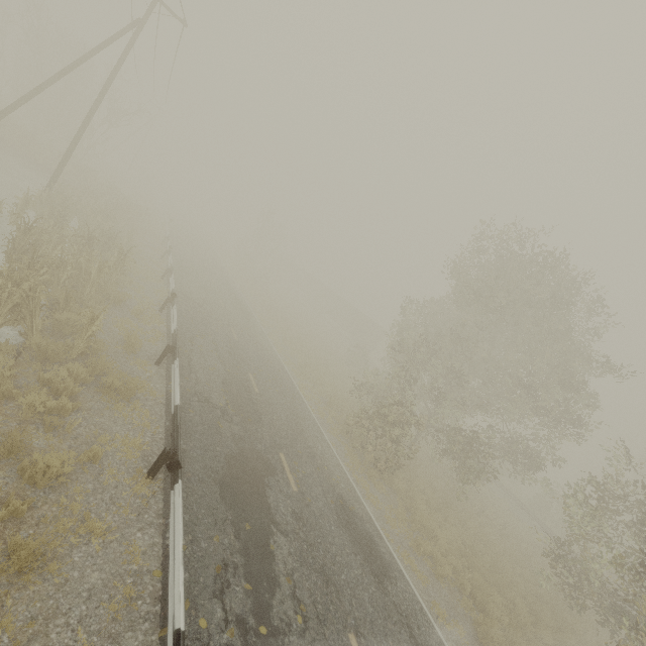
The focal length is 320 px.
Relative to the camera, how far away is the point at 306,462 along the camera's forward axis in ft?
37.5

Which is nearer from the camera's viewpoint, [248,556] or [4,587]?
[4,587]

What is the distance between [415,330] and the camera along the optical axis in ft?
78.3

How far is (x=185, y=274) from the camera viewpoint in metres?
23.4

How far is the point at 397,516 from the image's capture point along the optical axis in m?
12.9

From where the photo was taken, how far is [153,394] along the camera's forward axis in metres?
9.62

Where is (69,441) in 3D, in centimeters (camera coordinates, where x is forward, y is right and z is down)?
(666, -523, 245)

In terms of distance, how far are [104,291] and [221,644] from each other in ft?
38.6

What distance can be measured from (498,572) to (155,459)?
15379 mm

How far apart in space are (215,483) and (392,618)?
5.34 metres

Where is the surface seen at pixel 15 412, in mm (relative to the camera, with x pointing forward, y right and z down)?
(6512, -6196, 1801)

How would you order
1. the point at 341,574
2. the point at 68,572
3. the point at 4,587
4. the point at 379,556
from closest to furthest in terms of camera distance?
the point at 4,587 → the point at 68,572 → the point at 341,574 → the point at 379,556

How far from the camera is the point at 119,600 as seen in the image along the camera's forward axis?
495 cm

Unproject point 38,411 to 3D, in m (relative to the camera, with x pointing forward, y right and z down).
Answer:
(6.82, -6.00, 1.87)

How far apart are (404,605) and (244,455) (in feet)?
18.9

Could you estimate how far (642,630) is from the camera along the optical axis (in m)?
7.56

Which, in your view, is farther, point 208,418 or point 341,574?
point 208,418

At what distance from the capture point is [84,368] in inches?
322

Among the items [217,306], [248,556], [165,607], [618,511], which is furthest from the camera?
[217,306]

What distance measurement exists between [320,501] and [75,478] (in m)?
6.55

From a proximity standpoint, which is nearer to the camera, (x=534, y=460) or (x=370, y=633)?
(x=370, y=633)

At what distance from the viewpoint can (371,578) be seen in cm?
850
